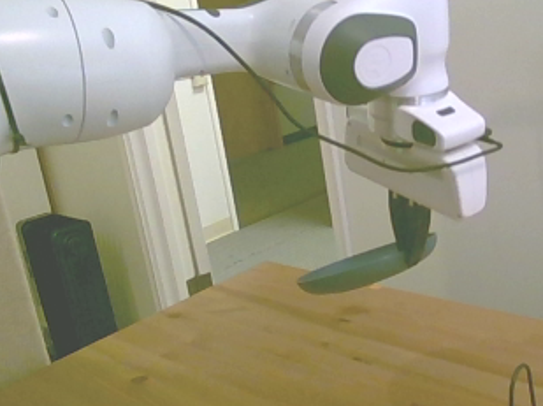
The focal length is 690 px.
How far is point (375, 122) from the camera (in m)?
0.725
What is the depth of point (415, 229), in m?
0.784
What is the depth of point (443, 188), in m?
0.711
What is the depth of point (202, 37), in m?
0.633
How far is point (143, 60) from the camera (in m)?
0.480
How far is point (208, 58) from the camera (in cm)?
64.4
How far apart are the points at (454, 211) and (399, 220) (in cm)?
10.8
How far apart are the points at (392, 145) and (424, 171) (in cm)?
4.4
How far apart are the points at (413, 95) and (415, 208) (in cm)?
14.0
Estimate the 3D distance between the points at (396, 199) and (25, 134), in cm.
43.1
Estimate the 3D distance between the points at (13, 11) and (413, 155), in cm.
41.5
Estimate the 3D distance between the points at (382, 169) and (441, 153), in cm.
11.7
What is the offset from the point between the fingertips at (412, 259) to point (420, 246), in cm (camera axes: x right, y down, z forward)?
0.9, -1.6, -1.8
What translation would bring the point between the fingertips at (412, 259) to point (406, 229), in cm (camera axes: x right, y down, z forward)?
-0.8, -3.8, -3.0
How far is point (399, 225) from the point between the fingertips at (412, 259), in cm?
4.9
